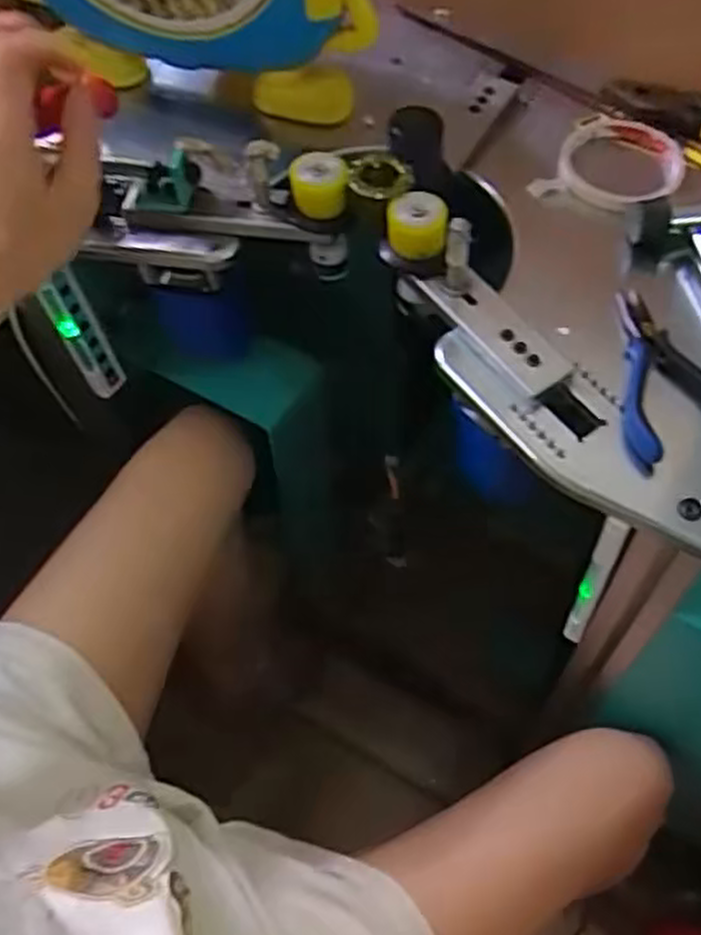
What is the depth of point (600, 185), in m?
0.564
